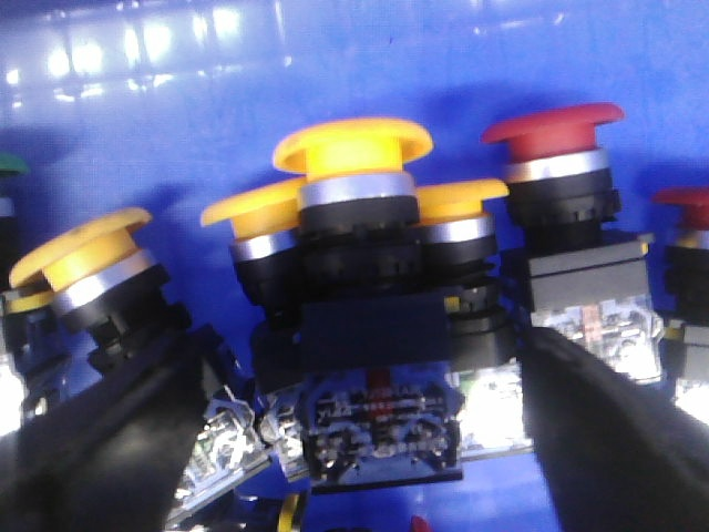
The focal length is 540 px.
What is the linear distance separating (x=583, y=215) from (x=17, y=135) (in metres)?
0.16

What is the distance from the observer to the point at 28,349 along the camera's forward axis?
14.4 cm

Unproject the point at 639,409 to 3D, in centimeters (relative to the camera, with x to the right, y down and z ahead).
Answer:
(4.1, 2.4, 7.9)

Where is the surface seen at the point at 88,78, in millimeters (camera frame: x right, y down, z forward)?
(-80, -49, 165)

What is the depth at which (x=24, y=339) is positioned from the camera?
143mm

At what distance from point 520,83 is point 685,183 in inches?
2.40

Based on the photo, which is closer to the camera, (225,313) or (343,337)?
(343,337)

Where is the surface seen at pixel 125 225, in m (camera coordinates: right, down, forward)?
(-0.058, -0.004, 0.138)

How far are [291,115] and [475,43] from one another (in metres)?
0.06

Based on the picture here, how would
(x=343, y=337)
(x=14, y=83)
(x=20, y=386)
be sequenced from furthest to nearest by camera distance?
(x=14, y=83)
(x=20, y=386)
(x=343, y=337)

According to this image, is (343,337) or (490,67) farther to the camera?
(490,67)

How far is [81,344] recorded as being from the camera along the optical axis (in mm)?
161

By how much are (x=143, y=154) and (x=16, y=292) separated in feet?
0.17

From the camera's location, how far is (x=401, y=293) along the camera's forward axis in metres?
0.12

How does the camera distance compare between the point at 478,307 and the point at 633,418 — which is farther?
the point at 478,307

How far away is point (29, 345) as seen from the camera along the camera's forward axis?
0.14 meters

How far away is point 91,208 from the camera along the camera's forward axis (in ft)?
0.54

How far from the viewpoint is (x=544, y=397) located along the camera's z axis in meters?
0.10

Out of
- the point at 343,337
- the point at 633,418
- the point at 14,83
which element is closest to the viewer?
the point at 633,418

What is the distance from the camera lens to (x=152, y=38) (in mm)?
166

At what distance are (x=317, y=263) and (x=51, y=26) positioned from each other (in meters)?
0.12

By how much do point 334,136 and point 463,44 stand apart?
0.248 ft

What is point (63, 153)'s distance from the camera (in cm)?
16.5
